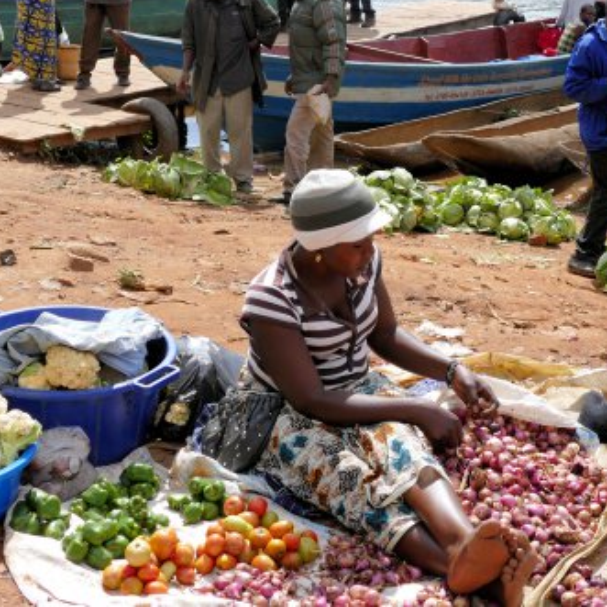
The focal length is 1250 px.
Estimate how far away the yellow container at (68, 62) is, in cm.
1174.2
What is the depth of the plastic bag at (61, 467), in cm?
411.3
